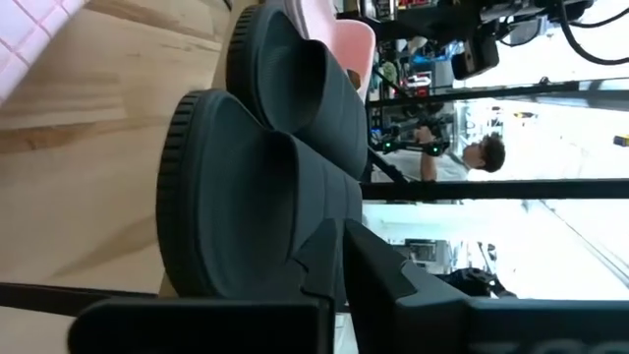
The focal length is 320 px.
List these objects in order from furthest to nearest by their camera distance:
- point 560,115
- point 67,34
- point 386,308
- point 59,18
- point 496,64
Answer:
point 560,115 → point 496,64 → point 67,34 → point 59,18 → point 386,308

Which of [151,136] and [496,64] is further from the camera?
[496,64]

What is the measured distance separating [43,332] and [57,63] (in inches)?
7.82

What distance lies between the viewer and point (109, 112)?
27.9cm

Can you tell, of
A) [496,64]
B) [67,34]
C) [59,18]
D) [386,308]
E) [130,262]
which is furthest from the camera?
[496,64]

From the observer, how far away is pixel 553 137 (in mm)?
3440

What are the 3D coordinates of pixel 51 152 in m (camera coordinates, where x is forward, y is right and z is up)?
(0.233, -0.197, 0.020)

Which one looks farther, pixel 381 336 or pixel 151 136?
pixel 151 136

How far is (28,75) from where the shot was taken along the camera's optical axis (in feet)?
0.72

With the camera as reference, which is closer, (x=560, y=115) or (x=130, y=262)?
(x=130, y=262)

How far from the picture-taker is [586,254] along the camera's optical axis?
9.198ft

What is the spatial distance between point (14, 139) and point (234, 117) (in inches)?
7.21

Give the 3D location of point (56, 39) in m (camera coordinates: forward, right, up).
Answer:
(0.238, -0.197, 0.106)

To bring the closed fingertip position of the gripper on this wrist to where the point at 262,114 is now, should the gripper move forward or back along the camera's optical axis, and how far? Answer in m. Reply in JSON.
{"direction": "forward", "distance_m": 0.056}

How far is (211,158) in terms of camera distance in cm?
12.2

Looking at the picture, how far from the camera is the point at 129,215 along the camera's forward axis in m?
0.30

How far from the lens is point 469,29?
1.179ft

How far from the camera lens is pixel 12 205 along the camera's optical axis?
210 mm

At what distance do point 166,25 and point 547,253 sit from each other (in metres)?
3.91

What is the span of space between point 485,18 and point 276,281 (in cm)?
40.9

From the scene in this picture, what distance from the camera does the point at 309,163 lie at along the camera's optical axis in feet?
0.55

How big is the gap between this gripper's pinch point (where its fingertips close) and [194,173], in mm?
58

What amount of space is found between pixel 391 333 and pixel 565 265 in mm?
3805

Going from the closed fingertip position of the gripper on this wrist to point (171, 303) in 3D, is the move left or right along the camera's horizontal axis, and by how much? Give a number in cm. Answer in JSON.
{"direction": "left", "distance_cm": 2.6}

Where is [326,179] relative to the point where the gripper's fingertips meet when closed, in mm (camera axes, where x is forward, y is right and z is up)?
(71, -5, 19)

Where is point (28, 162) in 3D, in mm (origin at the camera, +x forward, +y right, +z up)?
(219, -201, 12)

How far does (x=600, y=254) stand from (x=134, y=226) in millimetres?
3570
